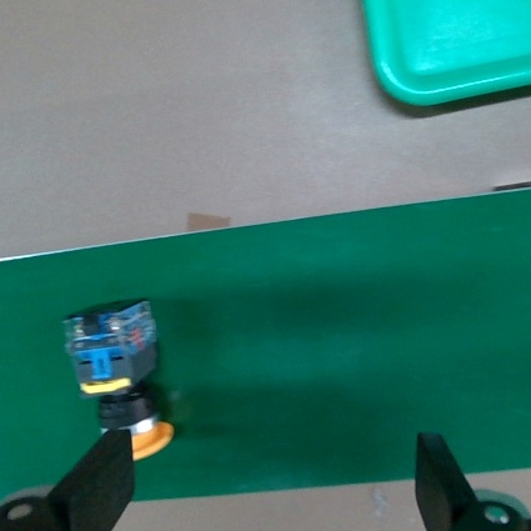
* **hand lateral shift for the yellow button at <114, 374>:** Left 81 mm
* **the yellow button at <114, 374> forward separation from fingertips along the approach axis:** 64 mm
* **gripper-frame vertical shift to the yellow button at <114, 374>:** Up 3 mm
